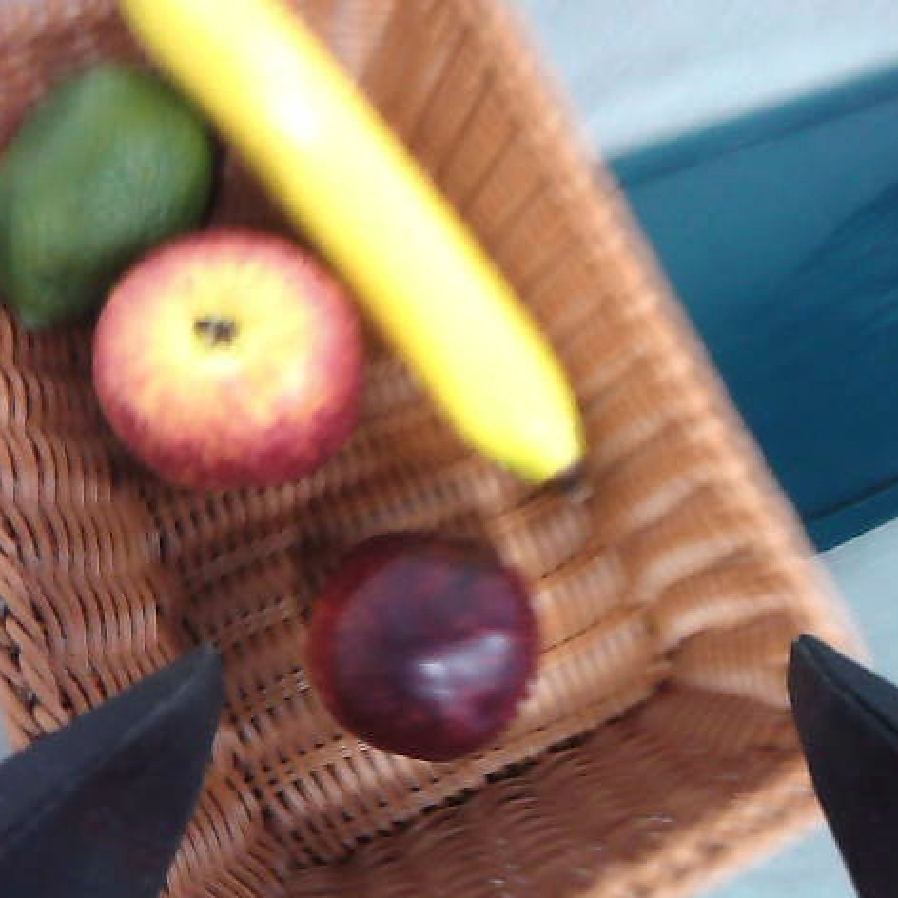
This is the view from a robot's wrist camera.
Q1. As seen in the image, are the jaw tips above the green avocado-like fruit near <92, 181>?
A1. No

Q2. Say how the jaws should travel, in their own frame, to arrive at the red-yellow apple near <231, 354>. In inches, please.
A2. 2.8 to the left; 0.7 up; 4.3 forward

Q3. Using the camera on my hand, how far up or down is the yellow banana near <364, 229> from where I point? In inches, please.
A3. 1.8 up

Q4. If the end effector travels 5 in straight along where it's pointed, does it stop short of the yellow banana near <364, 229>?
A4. Yes

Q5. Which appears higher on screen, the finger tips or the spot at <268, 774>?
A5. The finger tips

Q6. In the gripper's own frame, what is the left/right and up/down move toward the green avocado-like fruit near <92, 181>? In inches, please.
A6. 4.6 to the left; 2.3 up

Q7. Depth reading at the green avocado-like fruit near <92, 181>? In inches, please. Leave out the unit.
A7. 9.5

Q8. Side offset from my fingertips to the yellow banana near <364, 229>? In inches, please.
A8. 1.7 to the left

